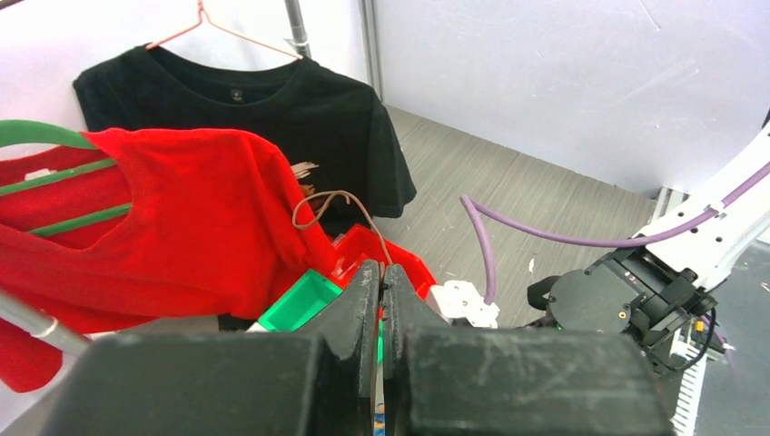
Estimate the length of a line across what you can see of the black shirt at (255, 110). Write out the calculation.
Physical size ≈ 41.5 cm
Edge pixels: (99, 64), (403, 155)
Size in pixels = √((403 − 99)² + (155 − 64)²) = 317 px
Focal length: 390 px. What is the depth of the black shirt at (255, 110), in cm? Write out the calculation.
Distance = focal length × physical size / size in pixels = 390 × 41.5 / 317 = 51.1 cm
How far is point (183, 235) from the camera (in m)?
0.46
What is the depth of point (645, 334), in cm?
33.1
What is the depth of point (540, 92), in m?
0.82
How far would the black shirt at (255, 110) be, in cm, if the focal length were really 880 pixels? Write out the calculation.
Distance = focal length × physical size / size in pixels = 880 × 41.5 / 317 = 115.2 cm
